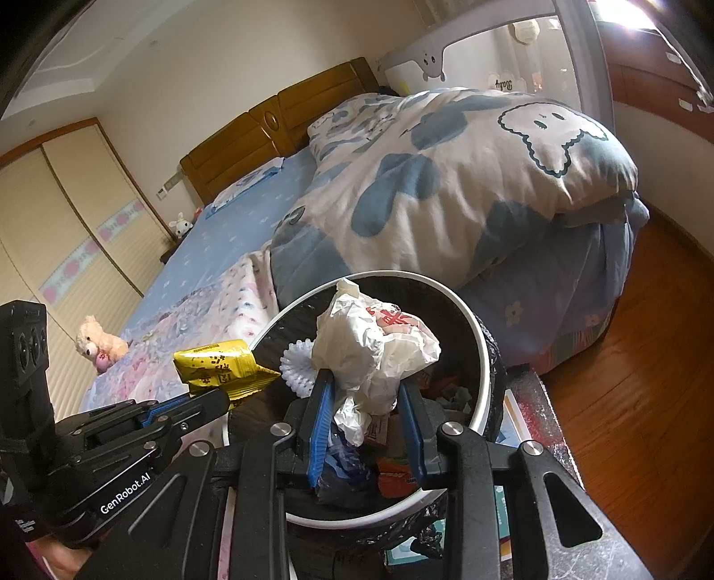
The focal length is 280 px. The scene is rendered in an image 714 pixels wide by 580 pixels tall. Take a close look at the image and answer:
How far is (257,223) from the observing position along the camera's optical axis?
88.4 centimetres

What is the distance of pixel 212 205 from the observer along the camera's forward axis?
5.718 feet

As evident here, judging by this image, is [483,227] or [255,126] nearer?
[483,227]

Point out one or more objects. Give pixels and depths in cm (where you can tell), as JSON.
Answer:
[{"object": "teddy bear", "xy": [96, 346]}, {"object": "crumpled yellow wrapper", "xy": [219, 370], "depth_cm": 15.3}, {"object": "round trash bin", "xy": [484, 370], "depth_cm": 12.9}]

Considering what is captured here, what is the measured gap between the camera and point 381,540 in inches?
4.11

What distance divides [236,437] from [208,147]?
242.2 centimetres

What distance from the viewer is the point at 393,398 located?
0.115m

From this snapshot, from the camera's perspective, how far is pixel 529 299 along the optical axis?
37.0 centimetres

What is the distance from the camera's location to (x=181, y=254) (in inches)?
48.16

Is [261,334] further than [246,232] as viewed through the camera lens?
No

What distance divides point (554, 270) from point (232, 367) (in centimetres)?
43.2

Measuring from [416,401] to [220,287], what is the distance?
1.338 feet

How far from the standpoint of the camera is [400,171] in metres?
0.300

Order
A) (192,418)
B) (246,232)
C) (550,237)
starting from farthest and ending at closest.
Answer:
(246,232), (550,237), (192,418)

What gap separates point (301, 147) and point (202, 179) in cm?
91.4

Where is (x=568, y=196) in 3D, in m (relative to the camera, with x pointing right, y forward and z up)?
(0.233, 0.227, 0.124)

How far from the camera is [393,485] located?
0.575 feet

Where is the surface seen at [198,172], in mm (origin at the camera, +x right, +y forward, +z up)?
(-1406, 1849, 1150)
